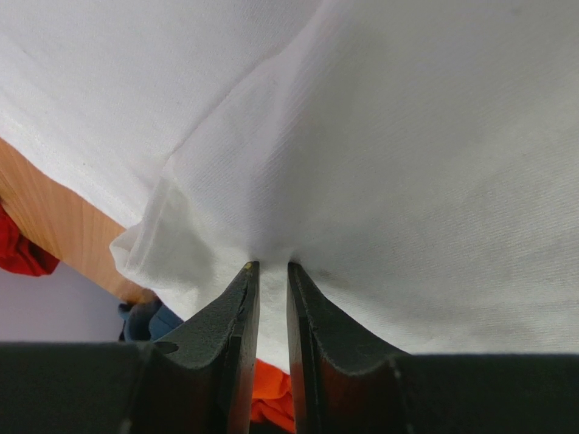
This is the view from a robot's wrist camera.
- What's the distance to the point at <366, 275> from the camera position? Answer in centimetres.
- 13.1cm
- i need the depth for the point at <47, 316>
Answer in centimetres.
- 38.7cm
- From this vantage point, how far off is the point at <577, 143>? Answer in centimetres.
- 7.5cm
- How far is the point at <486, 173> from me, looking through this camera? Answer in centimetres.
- 8.7cm
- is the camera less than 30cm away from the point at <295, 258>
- yes
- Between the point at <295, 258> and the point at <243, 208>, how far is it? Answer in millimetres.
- 29mm
